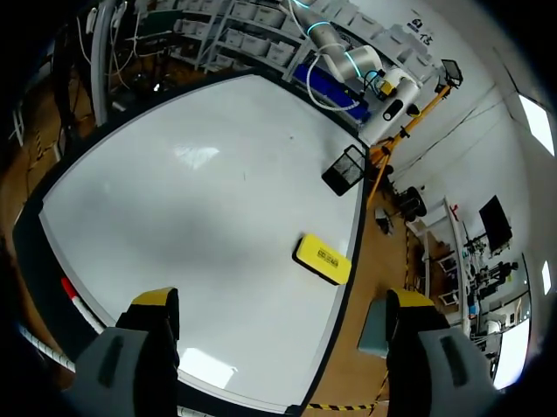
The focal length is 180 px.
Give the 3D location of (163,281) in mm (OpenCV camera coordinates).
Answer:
(-154, 97, 198)

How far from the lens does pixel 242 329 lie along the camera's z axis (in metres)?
0.211

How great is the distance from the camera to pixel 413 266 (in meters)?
1.776

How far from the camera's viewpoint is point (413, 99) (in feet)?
0.784

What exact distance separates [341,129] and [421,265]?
2.256 meters

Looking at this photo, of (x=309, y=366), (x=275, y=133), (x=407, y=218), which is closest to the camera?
(x=309, y=366)

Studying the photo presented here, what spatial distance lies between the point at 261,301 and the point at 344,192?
318mm

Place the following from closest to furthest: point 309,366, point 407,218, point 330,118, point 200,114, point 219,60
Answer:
point 309,366 < point 200,114 < point 330,118 < point 407,218 < point 219,60

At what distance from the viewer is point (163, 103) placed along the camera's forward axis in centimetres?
35.2

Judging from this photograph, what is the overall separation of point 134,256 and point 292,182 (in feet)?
1.084

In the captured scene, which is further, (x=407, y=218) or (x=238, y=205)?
(x=407, y=218)

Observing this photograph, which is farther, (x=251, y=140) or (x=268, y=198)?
(x=251, y=140)

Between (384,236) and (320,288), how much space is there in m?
1.848

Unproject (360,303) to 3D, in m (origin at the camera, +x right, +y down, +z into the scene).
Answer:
(0.655, 0.761, 1.227)

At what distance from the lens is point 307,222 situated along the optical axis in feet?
1.164

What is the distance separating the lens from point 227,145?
0.369 m

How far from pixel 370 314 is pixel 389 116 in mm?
1452

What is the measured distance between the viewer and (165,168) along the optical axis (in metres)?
0.281

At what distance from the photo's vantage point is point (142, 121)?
30.0cm

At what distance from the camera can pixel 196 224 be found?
0.856 feet

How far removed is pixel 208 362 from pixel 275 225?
249mm

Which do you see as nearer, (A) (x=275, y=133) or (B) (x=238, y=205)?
(B) (x=238, y=205)

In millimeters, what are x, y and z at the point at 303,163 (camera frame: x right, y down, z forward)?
(63, -113, 446)
